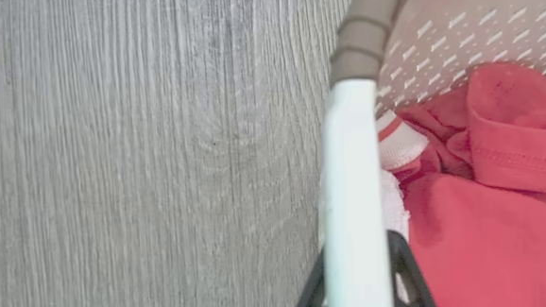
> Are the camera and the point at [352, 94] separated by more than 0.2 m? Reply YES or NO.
NO.
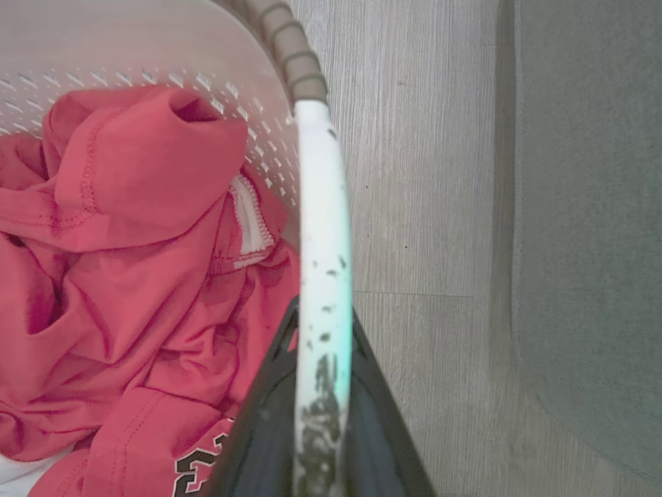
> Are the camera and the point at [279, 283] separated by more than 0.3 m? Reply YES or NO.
NO.
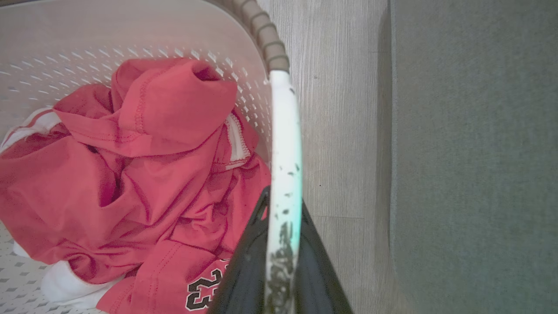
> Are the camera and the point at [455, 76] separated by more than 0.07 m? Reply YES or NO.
YES.
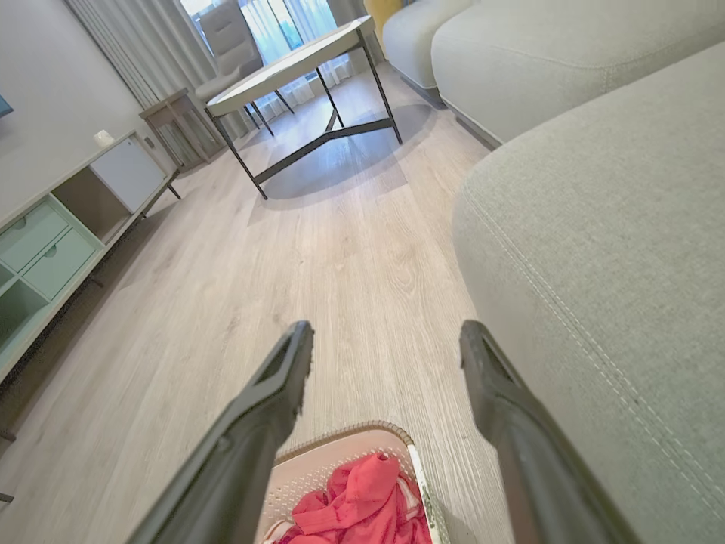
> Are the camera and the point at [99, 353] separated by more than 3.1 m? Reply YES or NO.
NO.
